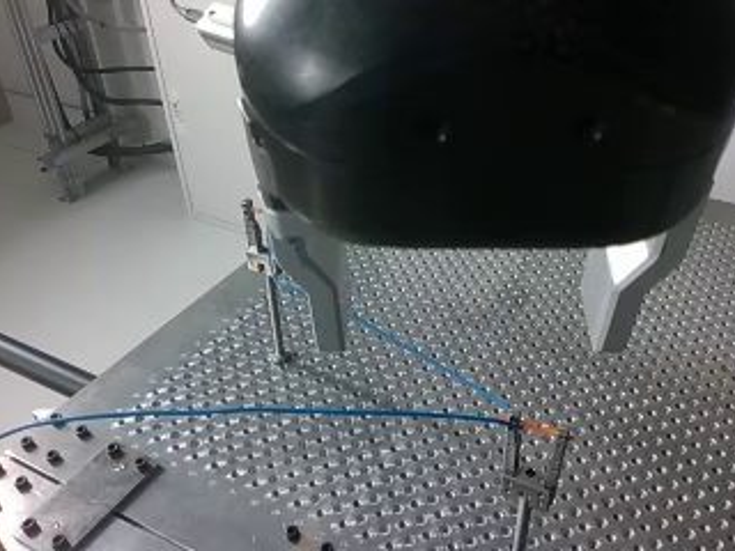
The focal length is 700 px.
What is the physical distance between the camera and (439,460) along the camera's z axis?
0.564 m

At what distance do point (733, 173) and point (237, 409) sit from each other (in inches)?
43.24

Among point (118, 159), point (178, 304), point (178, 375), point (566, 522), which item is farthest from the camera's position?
point (118, 159)

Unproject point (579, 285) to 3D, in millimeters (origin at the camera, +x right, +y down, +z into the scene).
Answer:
(233, 11, 752)

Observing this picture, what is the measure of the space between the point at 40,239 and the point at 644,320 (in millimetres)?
1917

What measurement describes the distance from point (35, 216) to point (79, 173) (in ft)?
0.704

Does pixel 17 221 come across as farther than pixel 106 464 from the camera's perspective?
Yes

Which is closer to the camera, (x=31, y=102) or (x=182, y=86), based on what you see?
(x=182, y=86)

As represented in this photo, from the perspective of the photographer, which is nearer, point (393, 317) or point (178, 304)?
point (393, 317)

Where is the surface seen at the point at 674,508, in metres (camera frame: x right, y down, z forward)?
(0.234, 0.178, 0.516)

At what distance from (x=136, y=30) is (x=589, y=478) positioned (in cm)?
208.1

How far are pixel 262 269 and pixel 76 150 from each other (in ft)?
6.108

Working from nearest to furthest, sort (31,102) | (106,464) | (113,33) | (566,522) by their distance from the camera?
1. (566,522)
2. (106,464)
3. (113,33)
4. (31,102)

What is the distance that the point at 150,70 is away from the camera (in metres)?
2.268

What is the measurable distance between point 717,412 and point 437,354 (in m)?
0.255

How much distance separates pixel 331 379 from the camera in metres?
0.645

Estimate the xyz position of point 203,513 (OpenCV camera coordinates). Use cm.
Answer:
(-12.3, 17.9, 53.2)

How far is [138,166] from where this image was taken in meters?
2.510

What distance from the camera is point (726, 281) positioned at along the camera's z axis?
2.443 ft

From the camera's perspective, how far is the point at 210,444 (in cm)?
58.8

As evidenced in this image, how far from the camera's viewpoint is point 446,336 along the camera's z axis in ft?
2.263

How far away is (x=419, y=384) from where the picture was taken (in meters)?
0.637

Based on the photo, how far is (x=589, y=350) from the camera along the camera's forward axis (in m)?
0.663
